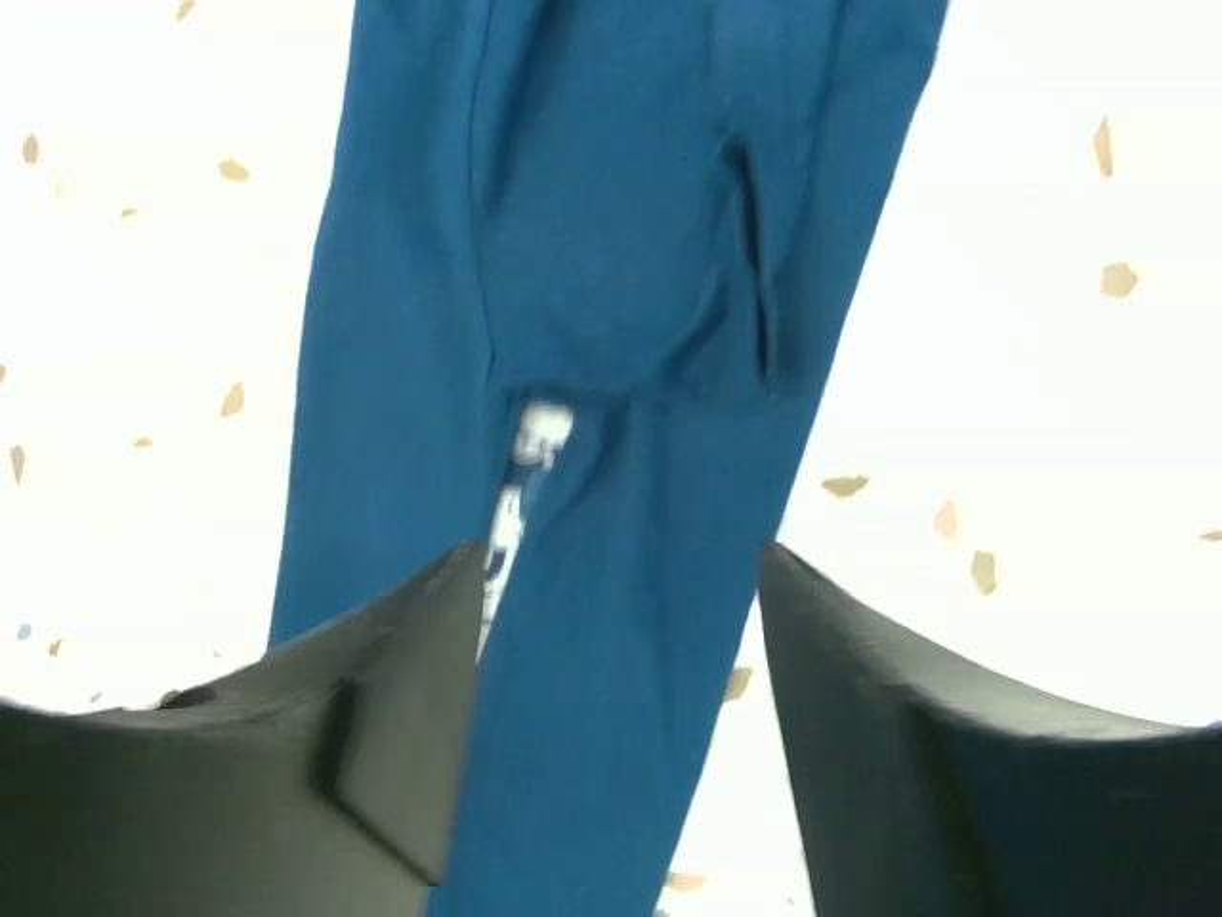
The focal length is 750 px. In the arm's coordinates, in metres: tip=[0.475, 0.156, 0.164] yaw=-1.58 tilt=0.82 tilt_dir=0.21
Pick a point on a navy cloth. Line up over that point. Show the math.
Navy cloth: at (604, 209)
Where the gripper would land: (713, 483)
Gap right in the picture ≈ -0.042 m
Gap up in the picture ≈ 0.106 m
Picture right, in the arm's axes = (cos(yaw), sin(yaw)) = (cos(-1.58), sin(-1.58)) = (-0.009, -1.000)
Picture up, in the arm's axes = (-sin(yaw), cos(yaw)) = (1.000, -0.009)
Move = gap right × picture right + gap up × picture up = -0.042 × (-0.009, -1.000) + 0.106 × (1.000, -0.009) = (0.106, 0.041) m
Target = tip + move = (0.475, 0.156) + (0.106, 0.041) = (0.581, 0.197) m
Length of the move = √(0.106² + 0.041²) = 0.114 m
Lined up already (within 0.02 m)? 0.114 ≥ 0.02, so no
